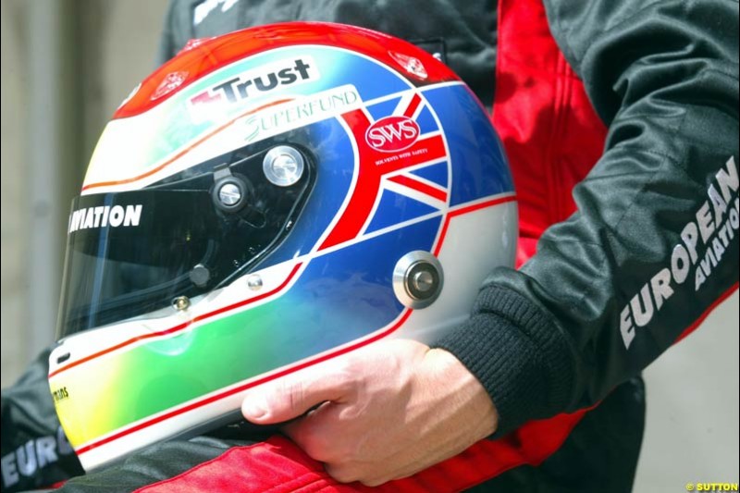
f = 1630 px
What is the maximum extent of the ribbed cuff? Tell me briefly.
Somewhere around 89 millimetres.
